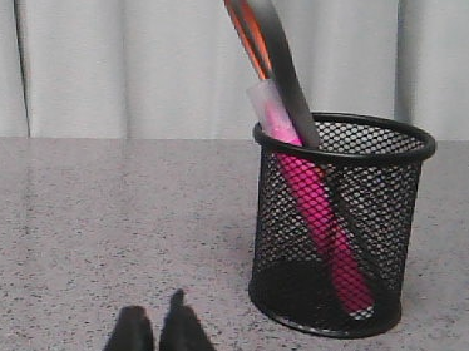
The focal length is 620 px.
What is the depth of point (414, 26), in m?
0.667
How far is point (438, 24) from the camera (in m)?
0.652
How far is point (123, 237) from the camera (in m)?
0.420
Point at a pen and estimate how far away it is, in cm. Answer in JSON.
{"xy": [315, 206], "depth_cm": 29.2}
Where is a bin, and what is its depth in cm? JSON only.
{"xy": [380, 251], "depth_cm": 29.9}
